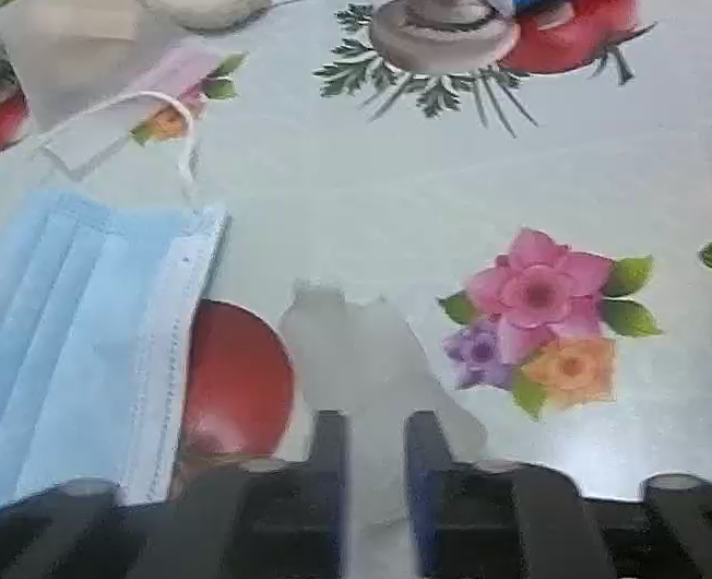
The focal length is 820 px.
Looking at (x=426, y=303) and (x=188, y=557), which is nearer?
(x=188, y=557)

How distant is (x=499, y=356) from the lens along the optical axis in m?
0.214

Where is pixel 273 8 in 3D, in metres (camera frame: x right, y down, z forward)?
(-0.035, -0.117, 0.324)

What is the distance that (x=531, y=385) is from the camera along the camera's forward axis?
20.8 centimetres

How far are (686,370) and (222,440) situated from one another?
127 mm

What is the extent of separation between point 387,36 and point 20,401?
0.611 feet

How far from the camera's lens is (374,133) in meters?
0.273

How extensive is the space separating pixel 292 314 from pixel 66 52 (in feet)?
0.524

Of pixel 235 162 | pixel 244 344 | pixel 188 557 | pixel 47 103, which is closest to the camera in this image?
pixel 188 557

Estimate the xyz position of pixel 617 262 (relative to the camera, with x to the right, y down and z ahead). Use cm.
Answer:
(7.4, -0.7, 22.1)

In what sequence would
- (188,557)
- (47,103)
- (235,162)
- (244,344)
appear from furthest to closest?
(47,103) > (235,162) > (244,344) > (188,557)

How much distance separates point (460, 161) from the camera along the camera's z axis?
0.257 meters

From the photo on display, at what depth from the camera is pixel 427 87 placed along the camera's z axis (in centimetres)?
27.9

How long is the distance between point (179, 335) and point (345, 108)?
0.103m

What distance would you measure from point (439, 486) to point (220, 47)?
0.250 meters

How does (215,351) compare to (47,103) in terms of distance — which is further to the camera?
(47,103)

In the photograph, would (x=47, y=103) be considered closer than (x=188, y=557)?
No

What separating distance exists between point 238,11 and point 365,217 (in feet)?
0.407

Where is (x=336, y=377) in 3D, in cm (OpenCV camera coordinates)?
(-0.5, 2.4, 22.2)

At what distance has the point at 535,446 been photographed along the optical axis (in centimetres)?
19.9

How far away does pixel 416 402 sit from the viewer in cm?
21.0

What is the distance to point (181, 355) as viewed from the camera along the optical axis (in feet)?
0.763

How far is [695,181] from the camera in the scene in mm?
229
